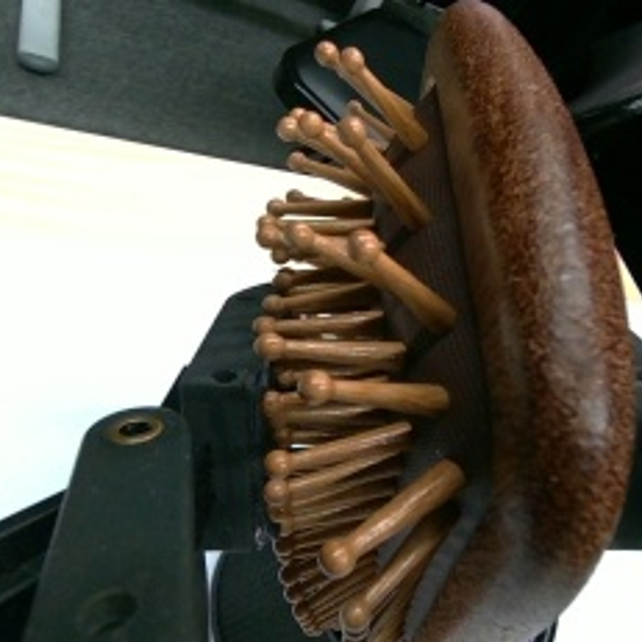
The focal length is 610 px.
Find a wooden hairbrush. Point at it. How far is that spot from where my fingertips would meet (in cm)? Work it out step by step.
Where the fingertips would meet: at (423, 344), depth ≈ 11.2 cm
Wooden hairbrush: at (446, 340), depth ≈ 7.6 cm
Forward = object depth − fingertip depth = 7.6 − 11.2 = -3.6 cm
Right of the fingertips ≈ 0.0 cm
Down from the fingertips ≈ -0.1 cm
Distance = √(forward² + right² + down²) = √((-3.6)² + 0.0² + (-0.1)²) = 3.6 cm
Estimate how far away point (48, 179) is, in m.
0.316
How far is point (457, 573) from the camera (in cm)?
7.1
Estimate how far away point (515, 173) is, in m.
0.068
